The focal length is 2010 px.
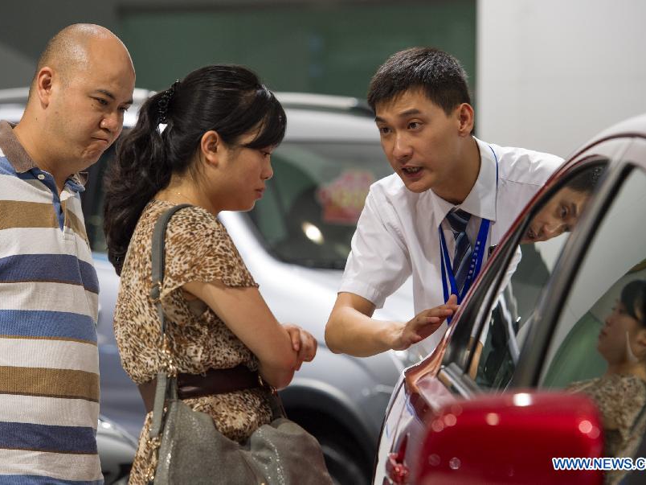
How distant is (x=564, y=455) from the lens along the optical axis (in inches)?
92.5

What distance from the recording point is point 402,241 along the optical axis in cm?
561

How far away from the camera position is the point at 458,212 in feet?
17.4

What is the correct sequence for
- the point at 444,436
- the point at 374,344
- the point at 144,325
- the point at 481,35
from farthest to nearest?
the point at 481,35, the point at 374,344, the point at 144,325, the point at 444,436

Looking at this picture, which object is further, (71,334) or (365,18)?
(365,18)

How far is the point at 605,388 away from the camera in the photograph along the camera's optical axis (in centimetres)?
263

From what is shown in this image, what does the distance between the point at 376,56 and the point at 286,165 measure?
8296mm

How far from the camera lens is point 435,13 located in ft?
58.0

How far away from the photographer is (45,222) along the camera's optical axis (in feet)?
14.9

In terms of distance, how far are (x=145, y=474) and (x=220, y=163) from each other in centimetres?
85

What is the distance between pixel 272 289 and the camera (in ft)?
28.0

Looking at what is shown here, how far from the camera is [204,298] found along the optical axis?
4052mm

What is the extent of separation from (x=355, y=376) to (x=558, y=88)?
1.37 m

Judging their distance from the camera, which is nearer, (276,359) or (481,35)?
(276,359)

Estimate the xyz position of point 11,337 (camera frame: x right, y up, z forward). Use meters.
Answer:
(-0.67, -0.20, 4.33)

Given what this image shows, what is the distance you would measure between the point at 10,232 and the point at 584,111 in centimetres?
374

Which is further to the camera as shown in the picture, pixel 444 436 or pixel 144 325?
pixel 144 325

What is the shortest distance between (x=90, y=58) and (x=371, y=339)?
3.30 feet

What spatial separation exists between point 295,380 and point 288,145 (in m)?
1.96

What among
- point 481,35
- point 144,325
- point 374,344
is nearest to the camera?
point 144,325

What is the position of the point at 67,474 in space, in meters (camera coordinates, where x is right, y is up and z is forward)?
(-0.56, -0.51, 4.44)

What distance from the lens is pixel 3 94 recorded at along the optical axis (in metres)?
11.3

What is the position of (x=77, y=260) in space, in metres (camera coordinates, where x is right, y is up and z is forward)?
(-0.57, -0.04, 4.70)
